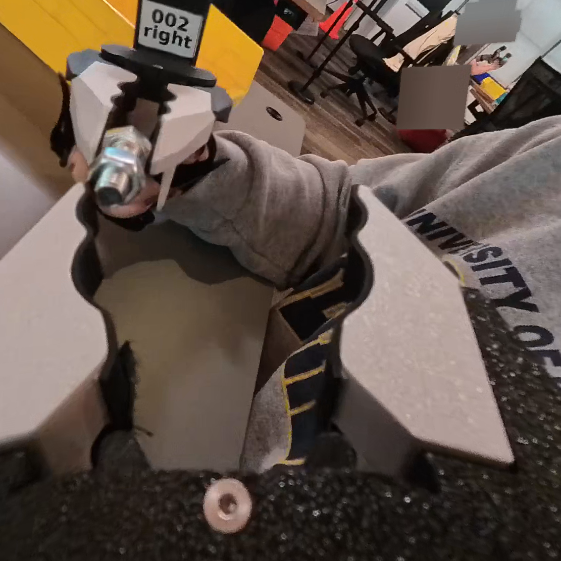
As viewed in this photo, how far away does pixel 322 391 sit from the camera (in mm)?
301

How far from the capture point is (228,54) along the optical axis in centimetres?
48.9

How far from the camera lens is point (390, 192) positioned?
39.2 centimetres

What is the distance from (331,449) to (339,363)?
0.051 feet

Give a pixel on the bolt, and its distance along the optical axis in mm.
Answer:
[107,190], 116 mm

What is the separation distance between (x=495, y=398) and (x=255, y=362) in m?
0.27

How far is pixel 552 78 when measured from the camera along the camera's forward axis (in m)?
2.28

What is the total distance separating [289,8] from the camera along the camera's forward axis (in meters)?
1.68

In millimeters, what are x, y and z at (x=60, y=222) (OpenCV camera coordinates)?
(-59, -15, 99)

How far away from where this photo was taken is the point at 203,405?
0.29 meters

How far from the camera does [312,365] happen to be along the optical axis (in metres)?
0.32

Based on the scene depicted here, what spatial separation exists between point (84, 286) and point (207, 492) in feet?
0.18

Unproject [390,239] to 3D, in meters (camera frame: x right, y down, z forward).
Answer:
(0.027, -0.011, 0.108)

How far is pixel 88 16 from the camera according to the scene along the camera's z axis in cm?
31.2
